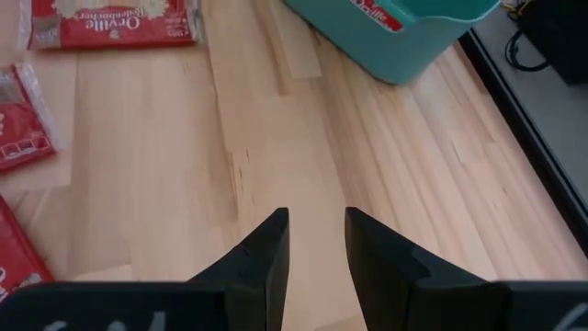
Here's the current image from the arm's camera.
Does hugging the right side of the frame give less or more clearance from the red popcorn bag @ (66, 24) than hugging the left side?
more
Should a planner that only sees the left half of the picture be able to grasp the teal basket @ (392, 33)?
no
